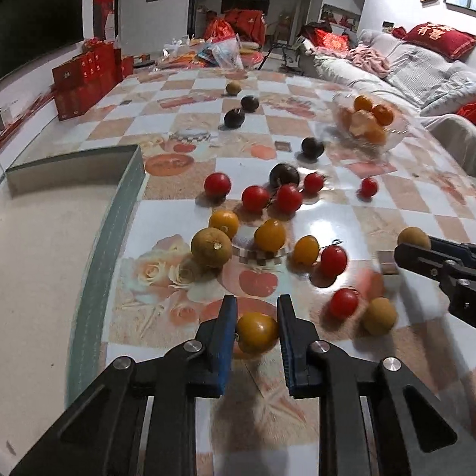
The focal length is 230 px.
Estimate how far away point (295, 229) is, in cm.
18.7
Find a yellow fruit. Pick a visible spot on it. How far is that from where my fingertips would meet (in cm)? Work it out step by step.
Where the fingertips would meet: pixel (257, 302), depth ≈ 13.1 cm
Yellow fruit: pixel (224, 221), depth ≈ 15.9 cm
Ahead = object depth − fingertip depth = 15.9 − 13.1 = 2.8 cm
Right of the fingertips ≈ -2.2 cm
Down from the fingertips ≈ -4.9 cm
Total distance = √(ahead² + right² + down²) = √(2.8² + (-2.2)² + (-4.9)²) = 6.1 cm
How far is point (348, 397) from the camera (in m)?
0.05
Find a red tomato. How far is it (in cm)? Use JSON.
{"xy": [345, 301], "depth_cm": 13.7}
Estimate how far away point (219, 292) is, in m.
0.15
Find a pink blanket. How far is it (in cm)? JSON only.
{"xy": [365, 57], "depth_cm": 137.5}
